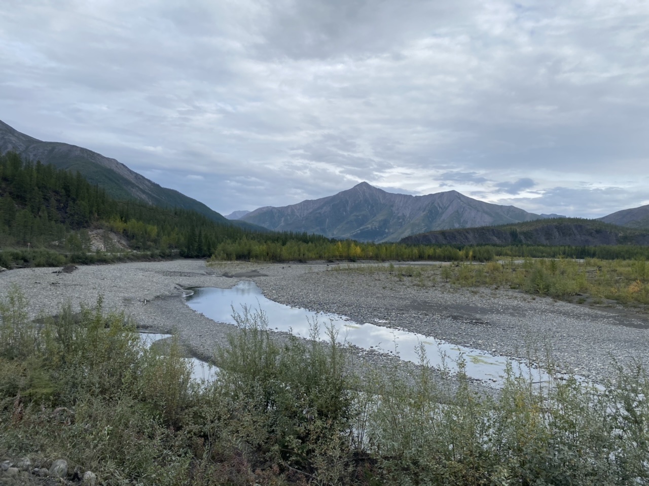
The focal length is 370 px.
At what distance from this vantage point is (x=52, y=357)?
7012 millimetres

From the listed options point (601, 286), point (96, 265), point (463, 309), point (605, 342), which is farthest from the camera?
point (96, 265)

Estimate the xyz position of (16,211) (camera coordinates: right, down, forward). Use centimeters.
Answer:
(-5086, -523, 6100)

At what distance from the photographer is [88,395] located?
5465mm

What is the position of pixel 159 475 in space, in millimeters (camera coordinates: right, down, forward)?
(-2000, 2817, 4477)

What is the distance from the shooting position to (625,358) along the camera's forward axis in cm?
1363

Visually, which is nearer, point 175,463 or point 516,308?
point 175,463

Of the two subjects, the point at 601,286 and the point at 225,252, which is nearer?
the point at 601,286

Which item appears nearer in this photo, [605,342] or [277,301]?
[605,342]

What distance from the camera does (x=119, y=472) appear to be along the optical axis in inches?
175

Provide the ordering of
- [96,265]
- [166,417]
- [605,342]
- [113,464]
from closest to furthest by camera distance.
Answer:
[113,464]
[166,417]
[605,342]
[96,265]

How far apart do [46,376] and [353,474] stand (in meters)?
5.37

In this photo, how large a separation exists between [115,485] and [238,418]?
6.97ft

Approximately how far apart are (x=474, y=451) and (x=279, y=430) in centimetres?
313

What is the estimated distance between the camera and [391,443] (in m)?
4.95

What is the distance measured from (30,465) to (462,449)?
16.8 ft

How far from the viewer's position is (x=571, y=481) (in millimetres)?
3936

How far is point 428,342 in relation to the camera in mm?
16641

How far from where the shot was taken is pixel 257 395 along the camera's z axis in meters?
6.91

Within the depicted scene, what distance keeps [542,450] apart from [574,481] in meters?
0.38

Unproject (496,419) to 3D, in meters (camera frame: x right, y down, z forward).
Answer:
(2.24, 2.31, 4.83)

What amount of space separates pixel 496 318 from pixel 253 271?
40.3 meters

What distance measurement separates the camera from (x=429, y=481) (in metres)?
4.41
